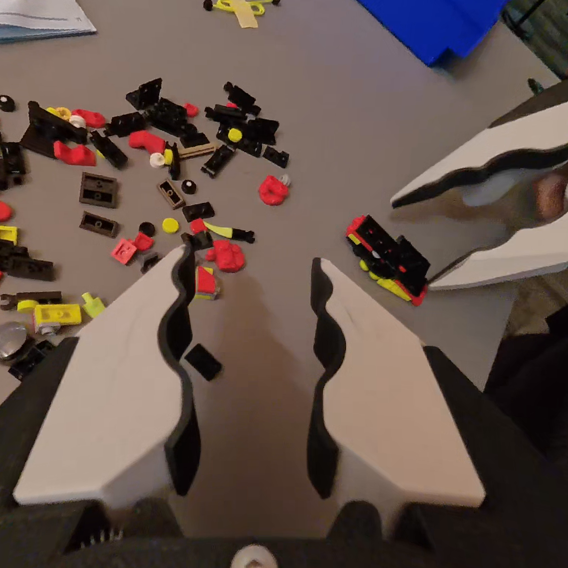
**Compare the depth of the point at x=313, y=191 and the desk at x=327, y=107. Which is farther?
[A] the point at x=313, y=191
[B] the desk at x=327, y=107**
[B] the desk at x=327, y=107

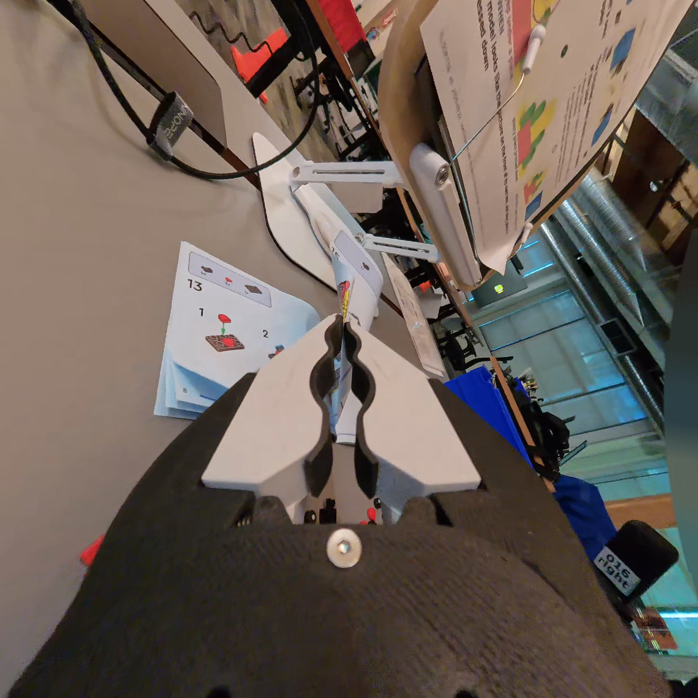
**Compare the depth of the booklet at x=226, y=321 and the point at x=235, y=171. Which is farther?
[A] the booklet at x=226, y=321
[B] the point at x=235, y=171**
[B] the point at x=235, y=171

